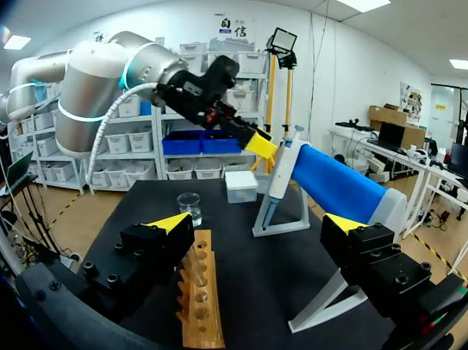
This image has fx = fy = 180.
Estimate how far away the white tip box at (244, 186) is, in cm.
60.8
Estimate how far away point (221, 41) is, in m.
2.026
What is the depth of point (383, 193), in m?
0.150
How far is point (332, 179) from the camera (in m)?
0.233
